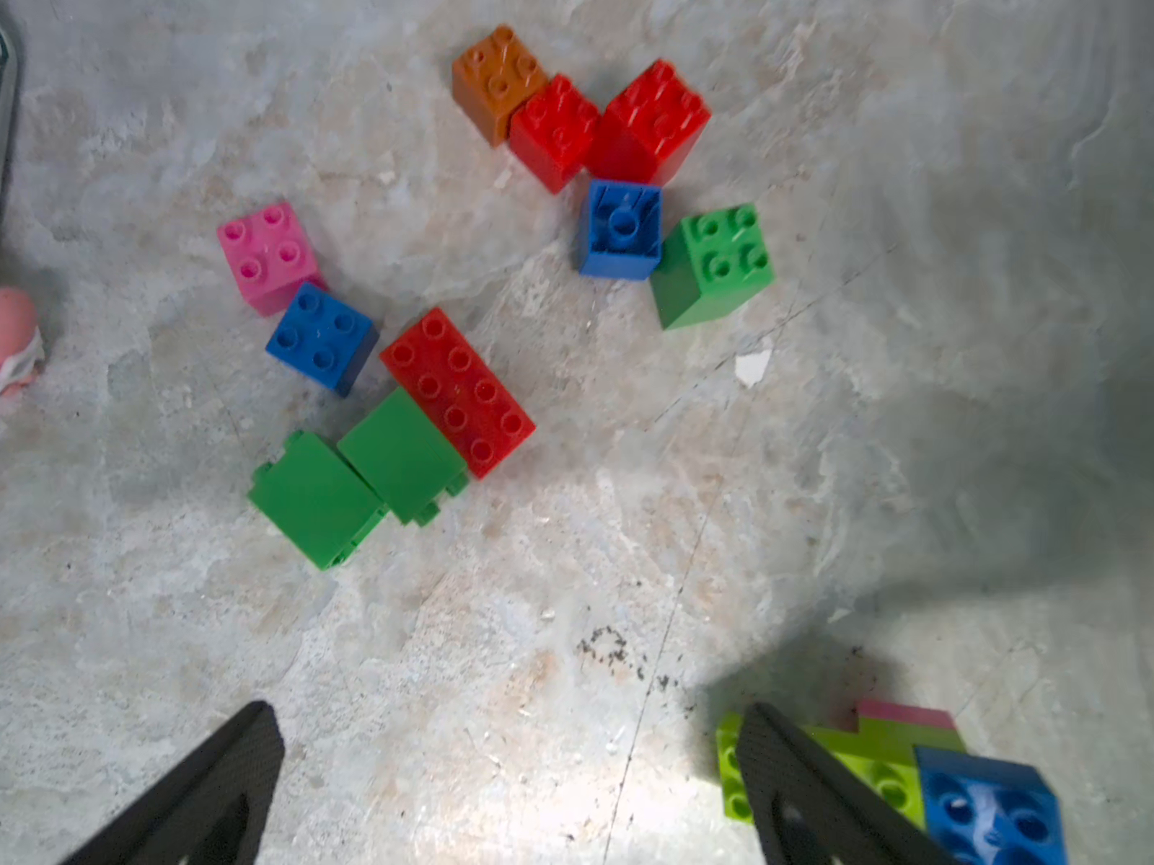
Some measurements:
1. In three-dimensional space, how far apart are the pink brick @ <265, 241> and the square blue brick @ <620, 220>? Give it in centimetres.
The distance separating the pink brick @ <265, 241> and the square blue brick @ <620, 220> is roughly 15.1 centimeters.
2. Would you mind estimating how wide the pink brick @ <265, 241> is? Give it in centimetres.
The physical width of the pink brick @ <265, 241> comes out to 3.2 centimeters.
